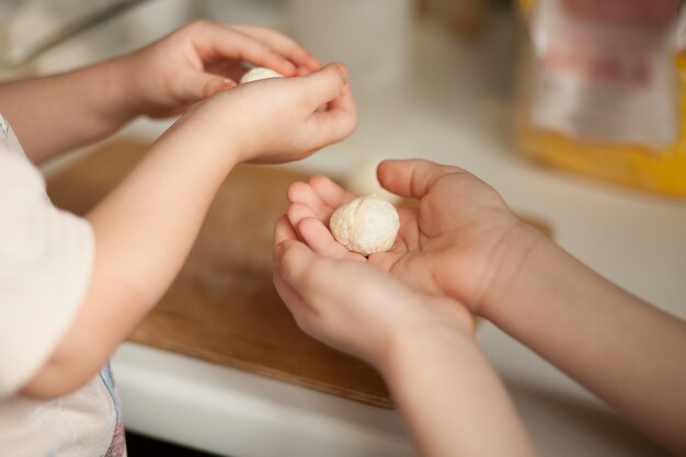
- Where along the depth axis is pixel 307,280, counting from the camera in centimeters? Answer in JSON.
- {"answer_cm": 45.7}
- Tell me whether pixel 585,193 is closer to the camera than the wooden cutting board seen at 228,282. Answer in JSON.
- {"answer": false}
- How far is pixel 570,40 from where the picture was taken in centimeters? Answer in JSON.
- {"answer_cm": 71.6}
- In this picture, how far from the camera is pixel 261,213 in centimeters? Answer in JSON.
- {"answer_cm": 68.3}
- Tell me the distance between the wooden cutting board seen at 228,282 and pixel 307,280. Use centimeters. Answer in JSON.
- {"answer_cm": 17.6}
